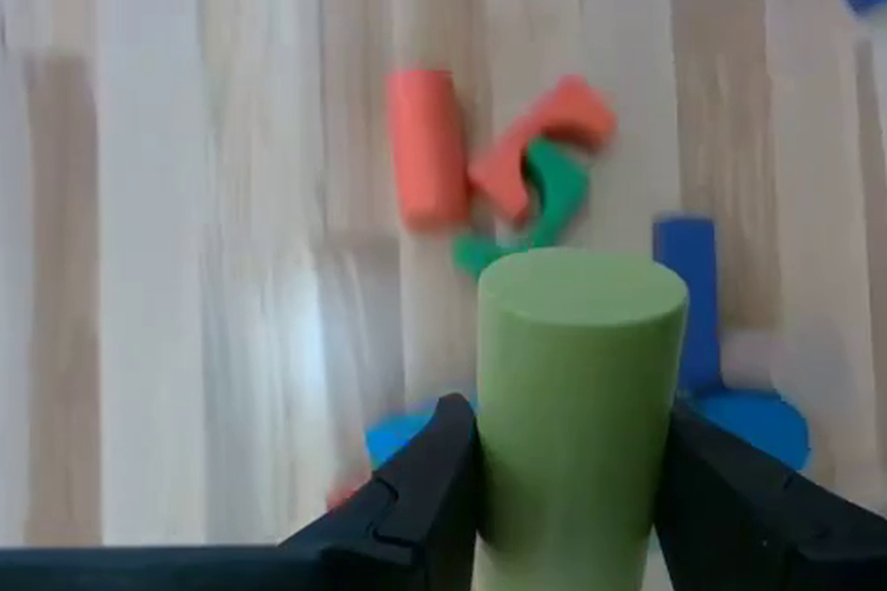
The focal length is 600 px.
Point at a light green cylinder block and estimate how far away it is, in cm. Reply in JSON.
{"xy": [579, 309], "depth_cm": 7.8}
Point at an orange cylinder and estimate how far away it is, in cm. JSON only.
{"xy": [421, 99], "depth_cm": 24.7}
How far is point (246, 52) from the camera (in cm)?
27.1
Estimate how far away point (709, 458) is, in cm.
8.0
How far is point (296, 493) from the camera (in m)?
0.264
